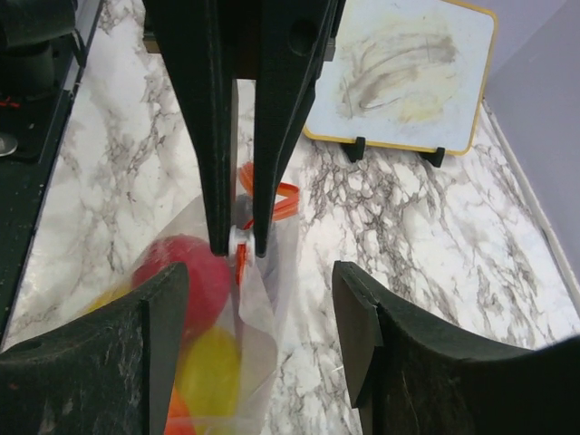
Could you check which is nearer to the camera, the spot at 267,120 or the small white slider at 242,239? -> The spot at 267,120.
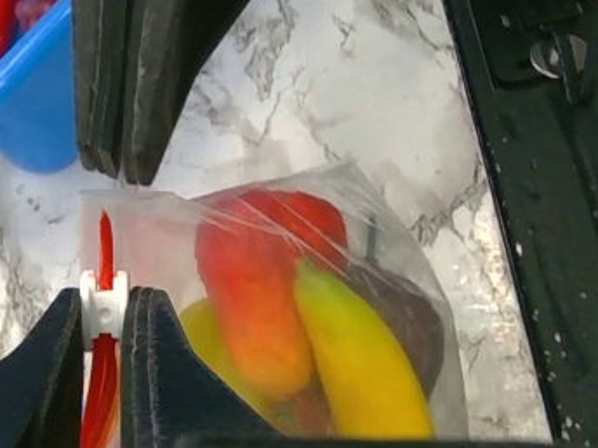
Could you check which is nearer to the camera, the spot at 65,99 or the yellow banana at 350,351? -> The yellow banana at 350,351.
